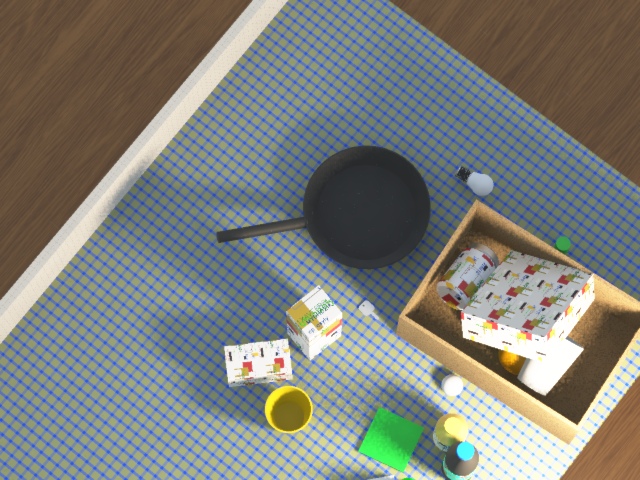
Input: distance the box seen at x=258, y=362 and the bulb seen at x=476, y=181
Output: The straight-line distance between the box seen at x=258, y=362 and the bulb seen at x=476, y=181 is 0.54 m.
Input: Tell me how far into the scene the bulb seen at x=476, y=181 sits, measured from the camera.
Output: Judging by eye, the bulb seen at x=476, y=181 is 4.27 m from the camera.
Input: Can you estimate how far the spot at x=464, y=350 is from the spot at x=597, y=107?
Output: The distance from the spot at x=597, y=107 to the spot at x=464, y=350 is 1.10 m.
